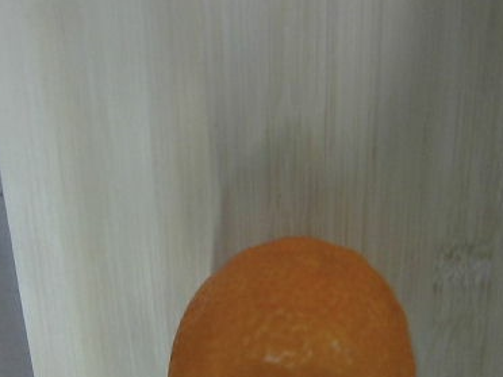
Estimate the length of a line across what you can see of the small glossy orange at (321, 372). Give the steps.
True span ≈ 5.7 cm
Edges: (169, 372), (415, 372)
Apparent span = 415 − 169 = 246 px
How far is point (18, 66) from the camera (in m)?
0.162
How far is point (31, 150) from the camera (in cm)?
17.1
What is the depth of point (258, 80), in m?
0.161
